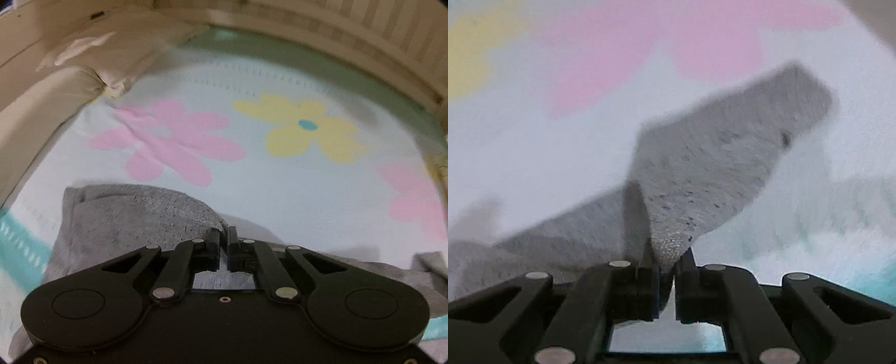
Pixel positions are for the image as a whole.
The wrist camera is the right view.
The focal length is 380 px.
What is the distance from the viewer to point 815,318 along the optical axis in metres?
0.071

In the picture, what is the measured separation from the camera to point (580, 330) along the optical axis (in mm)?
67

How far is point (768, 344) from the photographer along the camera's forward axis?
62mm

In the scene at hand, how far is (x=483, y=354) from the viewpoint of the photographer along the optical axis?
54mm

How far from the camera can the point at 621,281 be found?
99 millimetres

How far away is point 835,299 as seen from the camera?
81 mm

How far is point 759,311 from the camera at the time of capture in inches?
2.97

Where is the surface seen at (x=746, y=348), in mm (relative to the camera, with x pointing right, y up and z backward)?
(13, -29, -62)

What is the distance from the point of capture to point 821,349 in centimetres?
6.6

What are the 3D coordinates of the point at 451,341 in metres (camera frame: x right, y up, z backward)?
(-0.040, -0.029, -0.056)
